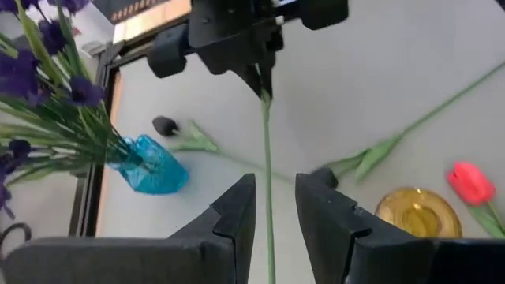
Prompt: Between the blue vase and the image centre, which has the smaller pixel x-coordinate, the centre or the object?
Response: The object

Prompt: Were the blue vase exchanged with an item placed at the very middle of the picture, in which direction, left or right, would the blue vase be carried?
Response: Right

